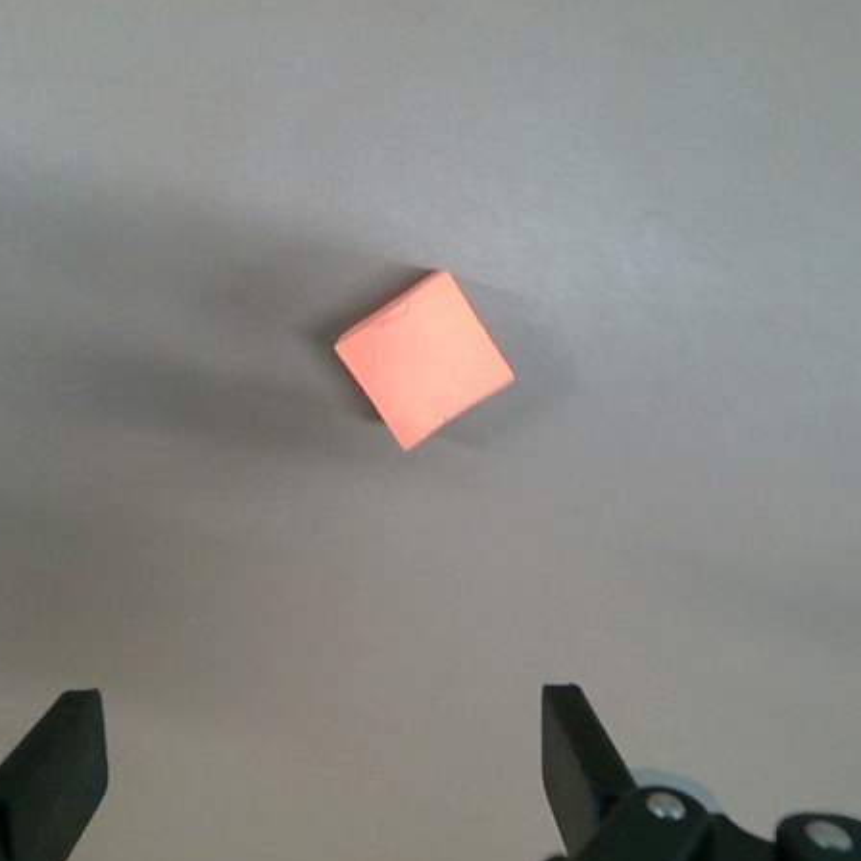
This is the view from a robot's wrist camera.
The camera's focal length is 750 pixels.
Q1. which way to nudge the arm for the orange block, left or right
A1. right

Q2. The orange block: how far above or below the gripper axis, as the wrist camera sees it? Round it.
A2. up by 0.07 m

